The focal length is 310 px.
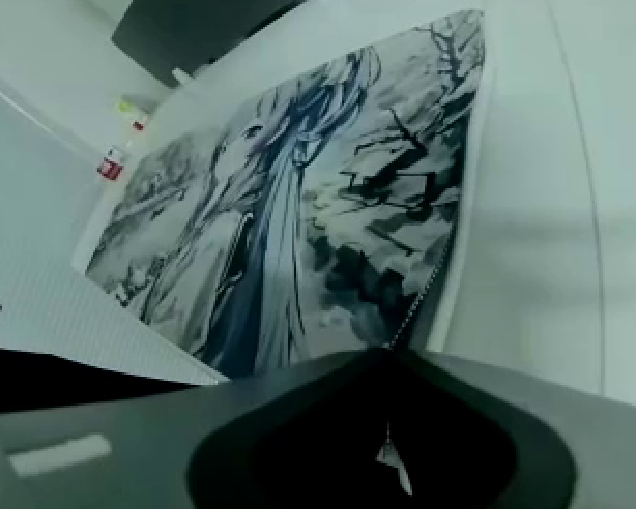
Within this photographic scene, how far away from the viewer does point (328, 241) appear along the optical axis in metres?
0.198

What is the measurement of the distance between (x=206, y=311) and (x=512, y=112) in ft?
0.864

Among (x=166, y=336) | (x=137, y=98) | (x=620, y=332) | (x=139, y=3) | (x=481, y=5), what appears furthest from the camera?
(x=137, y=98)

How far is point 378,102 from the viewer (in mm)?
219

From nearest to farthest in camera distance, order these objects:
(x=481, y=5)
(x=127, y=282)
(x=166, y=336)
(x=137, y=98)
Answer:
(x=481, y=5), (x=166, y=336), (x=127, y=282), (x=137, y=98)

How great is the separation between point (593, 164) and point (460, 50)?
13.9cm

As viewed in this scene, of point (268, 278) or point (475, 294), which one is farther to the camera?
point (268, 278)

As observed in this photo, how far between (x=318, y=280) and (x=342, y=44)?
0.272 m

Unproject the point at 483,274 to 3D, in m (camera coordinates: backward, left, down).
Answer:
(-0.124, -0.071, 0.010)

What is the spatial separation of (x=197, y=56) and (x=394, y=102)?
763 millimetres

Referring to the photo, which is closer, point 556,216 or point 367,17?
point 556,216

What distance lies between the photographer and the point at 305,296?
0.193 metres

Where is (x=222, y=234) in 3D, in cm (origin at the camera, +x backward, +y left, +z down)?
(-29.2, 8.7, -1.7)

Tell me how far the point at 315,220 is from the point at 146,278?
0.279m

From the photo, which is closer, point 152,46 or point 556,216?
point 556,216

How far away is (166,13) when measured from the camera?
1.995 feet

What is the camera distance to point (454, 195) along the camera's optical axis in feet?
0.483

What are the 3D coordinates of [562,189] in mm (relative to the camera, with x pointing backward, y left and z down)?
(-109, -107, -26)

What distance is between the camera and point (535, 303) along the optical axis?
10.5 centimetres

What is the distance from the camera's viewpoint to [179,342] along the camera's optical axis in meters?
0.275

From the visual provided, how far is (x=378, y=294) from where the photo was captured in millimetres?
159

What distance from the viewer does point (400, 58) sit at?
0.222 meters

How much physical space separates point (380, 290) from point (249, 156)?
9.04 inches
